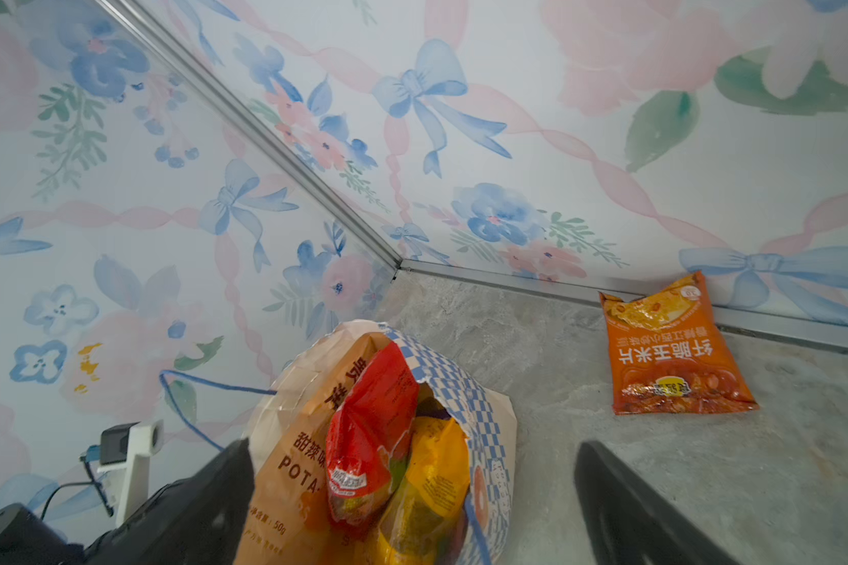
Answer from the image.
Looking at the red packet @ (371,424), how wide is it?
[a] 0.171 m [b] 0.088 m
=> b
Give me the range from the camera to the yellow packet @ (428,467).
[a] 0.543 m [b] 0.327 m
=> b
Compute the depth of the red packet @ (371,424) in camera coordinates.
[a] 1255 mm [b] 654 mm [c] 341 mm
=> c
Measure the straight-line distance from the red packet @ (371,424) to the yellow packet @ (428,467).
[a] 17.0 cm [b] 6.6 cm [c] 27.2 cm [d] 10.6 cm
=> b
